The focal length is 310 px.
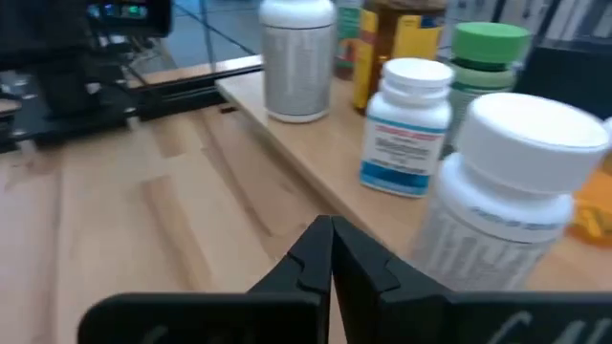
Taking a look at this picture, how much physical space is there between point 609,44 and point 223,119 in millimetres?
2225

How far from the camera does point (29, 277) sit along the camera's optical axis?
216 mm

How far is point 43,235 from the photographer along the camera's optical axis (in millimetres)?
246

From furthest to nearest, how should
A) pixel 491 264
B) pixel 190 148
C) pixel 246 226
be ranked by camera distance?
pixel 190 148, pixel 246 226, pixel 491 264

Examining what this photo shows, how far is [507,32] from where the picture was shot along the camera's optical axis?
0.203 meters

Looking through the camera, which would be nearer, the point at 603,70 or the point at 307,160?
the point at 307,160

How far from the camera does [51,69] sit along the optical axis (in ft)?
1.072

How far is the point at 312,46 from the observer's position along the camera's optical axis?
10.18 inches

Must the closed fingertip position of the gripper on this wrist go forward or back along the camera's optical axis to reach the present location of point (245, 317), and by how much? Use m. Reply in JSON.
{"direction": "back", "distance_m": 0.074}

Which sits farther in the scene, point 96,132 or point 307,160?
point 96,132

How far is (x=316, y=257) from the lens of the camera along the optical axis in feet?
0.240

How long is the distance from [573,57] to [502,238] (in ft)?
6.714

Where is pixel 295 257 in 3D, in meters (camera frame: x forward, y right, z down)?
(0.073, -0.002, 0.019)

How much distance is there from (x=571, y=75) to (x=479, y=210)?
2.060m

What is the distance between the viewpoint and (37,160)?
0.329m

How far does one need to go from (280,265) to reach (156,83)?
45.4cm

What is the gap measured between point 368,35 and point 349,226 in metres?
0.231

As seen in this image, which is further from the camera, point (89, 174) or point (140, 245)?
point (89, 174)

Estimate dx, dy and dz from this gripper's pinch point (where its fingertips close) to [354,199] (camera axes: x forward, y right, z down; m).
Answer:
(0.109, 0.025, -0.002)

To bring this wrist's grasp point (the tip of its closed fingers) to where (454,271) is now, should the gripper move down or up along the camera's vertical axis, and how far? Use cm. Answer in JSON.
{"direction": "down", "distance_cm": 2.8}

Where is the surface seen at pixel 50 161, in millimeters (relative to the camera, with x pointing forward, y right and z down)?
(328, -271, -15)

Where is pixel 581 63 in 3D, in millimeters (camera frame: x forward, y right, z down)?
(1569, 1418, -569)

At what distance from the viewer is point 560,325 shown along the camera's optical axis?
36 mm

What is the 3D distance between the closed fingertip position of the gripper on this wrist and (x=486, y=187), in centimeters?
6.6

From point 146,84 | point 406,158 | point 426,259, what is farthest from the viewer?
point 146,84

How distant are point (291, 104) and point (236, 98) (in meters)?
0.093

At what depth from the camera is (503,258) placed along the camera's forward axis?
0.132 meters
